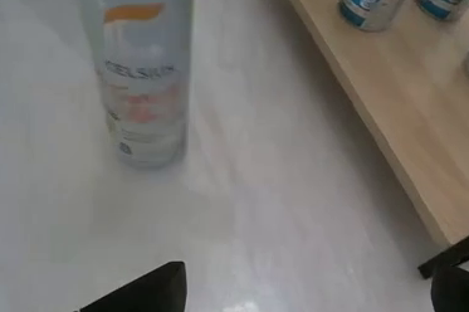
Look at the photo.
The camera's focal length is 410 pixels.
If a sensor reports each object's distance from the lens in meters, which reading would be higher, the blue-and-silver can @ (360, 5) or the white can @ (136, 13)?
the blue-and-silver can
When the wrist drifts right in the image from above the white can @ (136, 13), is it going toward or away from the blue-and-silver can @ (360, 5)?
toward
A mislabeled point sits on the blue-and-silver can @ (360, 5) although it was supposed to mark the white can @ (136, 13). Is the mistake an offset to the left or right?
right
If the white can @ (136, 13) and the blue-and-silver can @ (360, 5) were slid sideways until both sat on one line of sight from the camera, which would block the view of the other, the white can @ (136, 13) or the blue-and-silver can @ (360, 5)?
the white can
